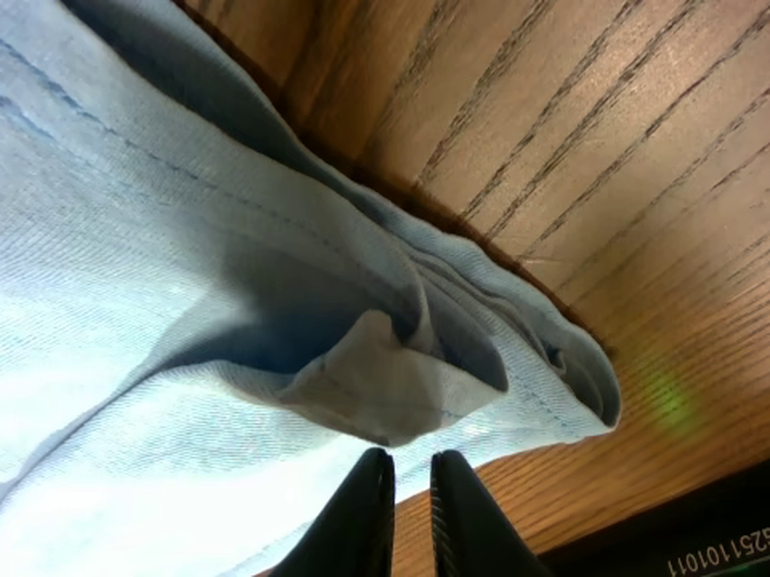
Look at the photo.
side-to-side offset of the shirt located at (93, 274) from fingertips Left: 0.062m
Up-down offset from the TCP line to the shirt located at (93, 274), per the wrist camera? Up: 0.031m
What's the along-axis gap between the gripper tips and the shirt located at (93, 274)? 0.020m
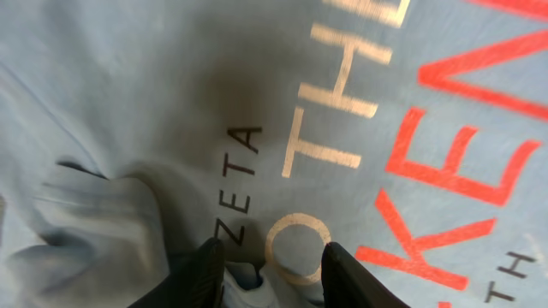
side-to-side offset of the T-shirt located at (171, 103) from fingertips Left: 0.043m
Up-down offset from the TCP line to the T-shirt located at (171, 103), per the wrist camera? Up: 0.040m
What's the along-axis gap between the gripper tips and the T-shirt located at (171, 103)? 0.044m
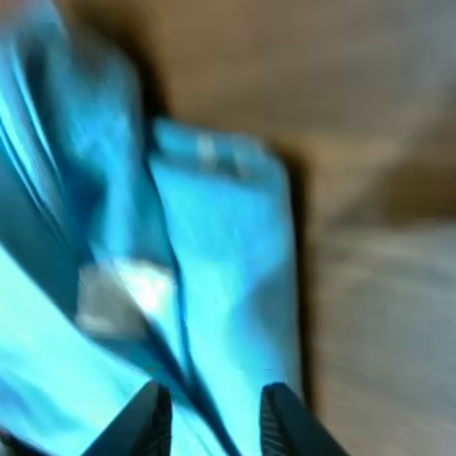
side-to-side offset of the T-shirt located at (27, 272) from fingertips Left: 0.063m
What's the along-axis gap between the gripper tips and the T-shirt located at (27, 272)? 0.058m
